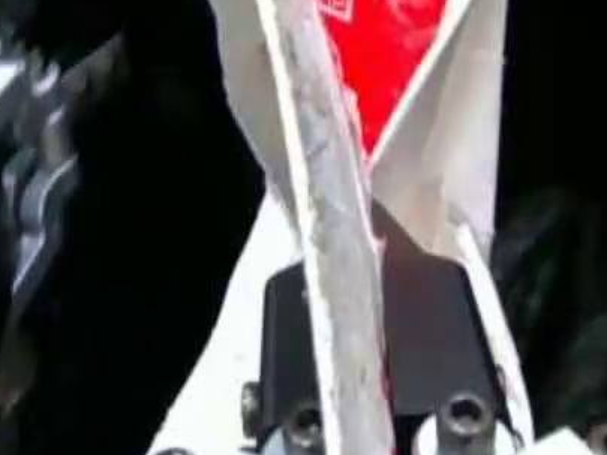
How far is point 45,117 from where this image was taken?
17.7cm

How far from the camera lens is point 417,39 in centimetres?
13.7

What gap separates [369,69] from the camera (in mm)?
136

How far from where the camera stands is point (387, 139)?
0.444ft
